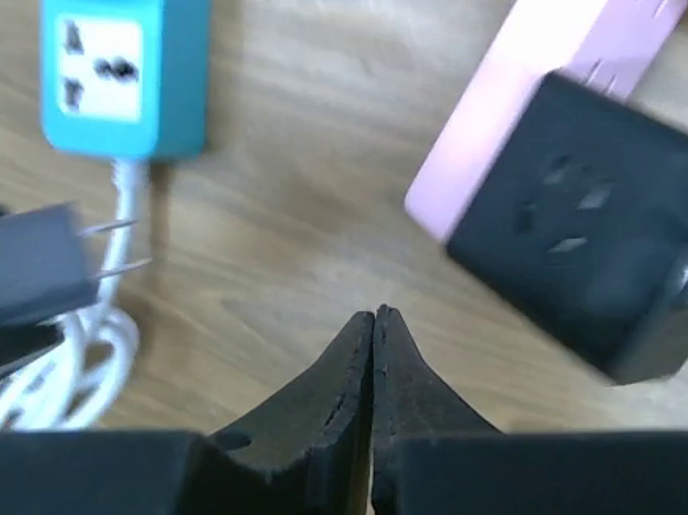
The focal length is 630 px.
Input: What is the Euclidean distance between the pink power strip at (570, 35) and the surface at (554, 313)?
(A) 15.4 centimeters (B) 65.7 centimeters (C) 7.5 centimeters (D) 31.8 centimeters
Output: C
Input: Which object has the greater depth, the surface at (481, 52) or the surface at (136, 481)?
(A) the surface at (481, 52) (B) the surface at (136, 481)
Output: A
Input: Which one is more distant from the lens: the surface at (83, 41) or the surface at (554, 313)?
(A) the surface at (554, 313) (B) the surface at (83, 41)
Output: B
Input: Has the pink power strip at (570, 35) got more than 10 centimeters of space between it and the camera?
(A) No (B) Yes
Output: B
Input: Need the closer of the surface at (287, 229) and the surface at (536, 0) to the camera.
(A) the surface at (536, 0) (B) the surface at (287, 229)
Output: A
